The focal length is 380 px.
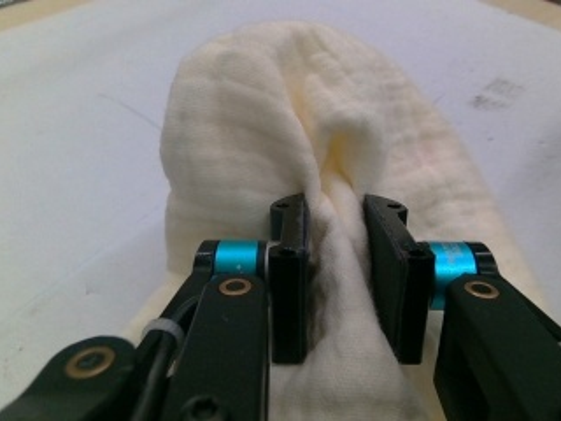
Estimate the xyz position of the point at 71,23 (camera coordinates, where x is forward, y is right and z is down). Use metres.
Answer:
(0.290, -0.156, -0.140)

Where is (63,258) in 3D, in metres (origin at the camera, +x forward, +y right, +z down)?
(0.167, -0.093, 0.021)

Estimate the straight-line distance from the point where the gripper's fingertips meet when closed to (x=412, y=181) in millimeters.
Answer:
33

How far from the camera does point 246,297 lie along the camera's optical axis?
6.6 cm

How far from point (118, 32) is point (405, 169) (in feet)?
0.850

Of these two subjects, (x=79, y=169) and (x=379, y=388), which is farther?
(x=79, y=169)

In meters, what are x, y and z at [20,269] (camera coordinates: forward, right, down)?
(0.164, -0.109, 0.025)

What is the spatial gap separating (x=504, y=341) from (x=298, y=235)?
0.041 m

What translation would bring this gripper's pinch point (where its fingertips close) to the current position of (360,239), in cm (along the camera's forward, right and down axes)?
(-1.8, 0.5, 0.0)

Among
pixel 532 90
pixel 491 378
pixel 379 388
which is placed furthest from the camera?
pixel 532 90

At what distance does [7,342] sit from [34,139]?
0.379 ft

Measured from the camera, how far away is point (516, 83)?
0.269 meters

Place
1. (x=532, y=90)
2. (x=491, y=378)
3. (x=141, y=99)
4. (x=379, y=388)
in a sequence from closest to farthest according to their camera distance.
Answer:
(x=491, y=378), (x=379, y=388), (x=141, y=99), (x=532, y=90)

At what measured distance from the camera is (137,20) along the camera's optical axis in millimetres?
299

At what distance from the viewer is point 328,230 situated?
0.095 m

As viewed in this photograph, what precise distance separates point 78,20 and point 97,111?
11.8 centimetres

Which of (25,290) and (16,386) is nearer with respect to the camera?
(16,386)

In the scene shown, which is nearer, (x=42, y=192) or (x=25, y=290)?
(x=25, y=290)

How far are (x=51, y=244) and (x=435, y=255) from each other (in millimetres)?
163

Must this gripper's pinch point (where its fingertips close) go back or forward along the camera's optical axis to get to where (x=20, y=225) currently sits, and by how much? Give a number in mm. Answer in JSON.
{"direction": "forward", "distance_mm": 64}

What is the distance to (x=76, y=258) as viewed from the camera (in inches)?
6.60

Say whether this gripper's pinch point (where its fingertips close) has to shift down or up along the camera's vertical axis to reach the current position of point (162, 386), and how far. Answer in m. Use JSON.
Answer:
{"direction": "down", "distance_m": 0.017}

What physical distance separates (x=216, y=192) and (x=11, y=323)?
0.364 feet

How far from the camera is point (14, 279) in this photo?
16.1cm

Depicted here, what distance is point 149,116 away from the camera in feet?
0.749

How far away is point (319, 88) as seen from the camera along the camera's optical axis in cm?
10.1

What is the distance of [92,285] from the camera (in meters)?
0.160
